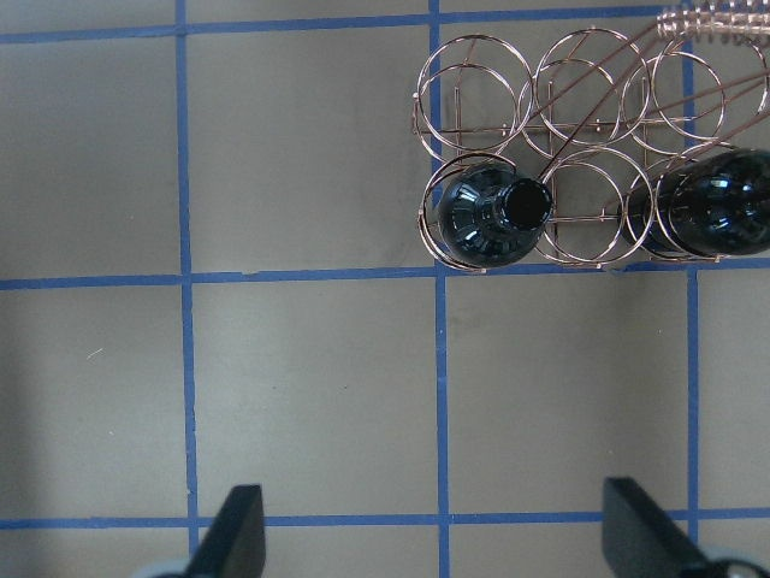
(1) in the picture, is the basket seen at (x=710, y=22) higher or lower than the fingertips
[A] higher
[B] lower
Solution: A
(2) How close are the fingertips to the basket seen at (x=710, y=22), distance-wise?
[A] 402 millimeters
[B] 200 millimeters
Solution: B
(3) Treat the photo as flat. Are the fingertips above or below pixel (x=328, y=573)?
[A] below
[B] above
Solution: B
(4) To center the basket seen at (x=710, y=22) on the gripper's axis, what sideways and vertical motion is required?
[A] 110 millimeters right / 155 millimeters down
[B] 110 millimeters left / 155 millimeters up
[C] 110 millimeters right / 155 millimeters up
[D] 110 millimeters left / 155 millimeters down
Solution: C
